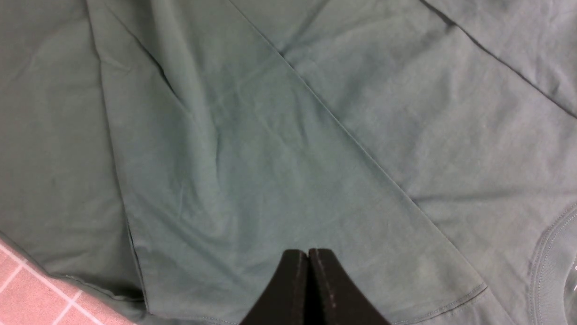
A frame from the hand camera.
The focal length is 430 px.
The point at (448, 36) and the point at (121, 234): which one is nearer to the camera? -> the point at (121, 234)
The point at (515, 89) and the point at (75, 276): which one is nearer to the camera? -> the point at (75, 276)
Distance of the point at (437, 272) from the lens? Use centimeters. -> 32 cm
